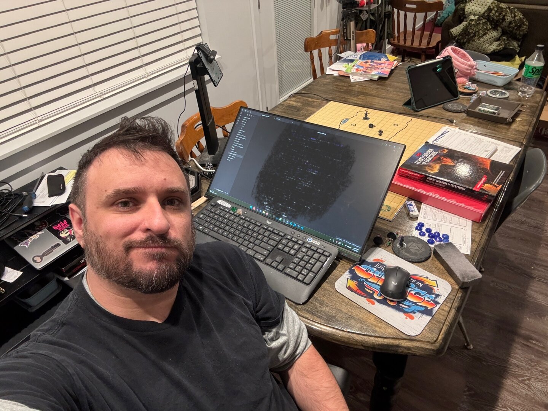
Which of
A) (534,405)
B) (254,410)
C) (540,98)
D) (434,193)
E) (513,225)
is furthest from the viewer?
(513,225)

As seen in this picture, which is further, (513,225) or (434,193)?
(513,225)

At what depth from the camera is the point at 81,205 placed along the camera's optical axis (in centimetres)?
76

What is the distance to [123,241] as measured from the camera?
70cm

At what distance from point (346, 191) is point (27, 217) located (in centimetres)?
129

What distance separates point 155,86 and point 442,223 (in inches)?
73.7

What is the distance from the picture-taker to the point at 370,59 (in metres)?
2.17

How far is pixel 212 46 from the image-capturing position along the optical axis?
2490 mm

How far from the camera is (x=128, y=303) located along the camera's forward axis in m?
0.70

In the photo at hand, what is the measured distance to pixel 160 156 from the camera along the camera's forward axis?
81cm

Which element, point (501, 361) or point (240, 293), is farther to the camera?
point (501, 361)

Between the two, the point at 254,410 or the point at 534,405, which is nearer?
the point at 254,410

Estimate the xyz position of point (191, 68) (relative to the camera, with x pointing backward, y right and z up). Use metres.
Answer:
(-1.33, -0.32, 0.54)

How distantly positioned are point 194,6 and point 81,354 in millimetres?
2325

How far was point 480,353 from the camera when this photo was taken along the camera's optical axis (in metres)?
1.58

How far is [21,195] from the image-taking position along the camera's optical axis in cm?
149

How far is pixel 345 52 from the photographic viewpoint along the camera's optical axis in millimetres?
2305

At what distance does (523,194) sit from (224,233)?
1.05m

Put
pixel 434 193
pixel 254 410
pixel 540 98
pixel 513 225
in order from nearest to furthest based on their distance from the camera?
1. pixel 254 410
2. pixel 434 193
3. pixel 540 98
4. pixel 513 225

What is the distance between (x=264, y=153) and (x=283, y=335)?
551mm

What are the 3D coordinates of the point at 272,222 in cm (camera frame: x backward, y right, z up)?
(-104, -1, -5)

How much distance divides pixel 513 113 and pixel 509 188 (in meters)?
0.47

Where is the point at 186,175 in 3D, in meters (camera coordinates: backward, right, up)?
(-1.02, -0.26, 0.09)
